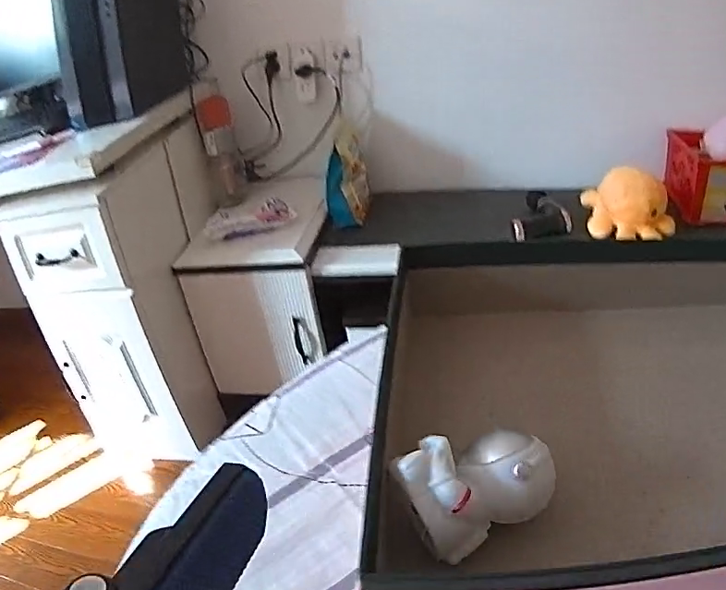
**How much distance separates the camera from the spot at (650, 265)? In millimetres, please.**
around 352 mm

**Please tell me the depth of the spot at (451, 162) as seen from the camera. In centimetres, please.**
around 136.4 cm

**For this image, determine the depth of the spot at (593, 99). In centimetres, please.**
around 121.8 cm

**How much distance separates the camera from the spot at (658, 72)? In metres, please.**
around 1.150 m

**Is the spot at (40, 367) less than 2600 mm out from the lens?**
yep

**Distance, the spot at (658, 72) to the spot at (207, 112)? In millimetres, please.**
around 1069 mm

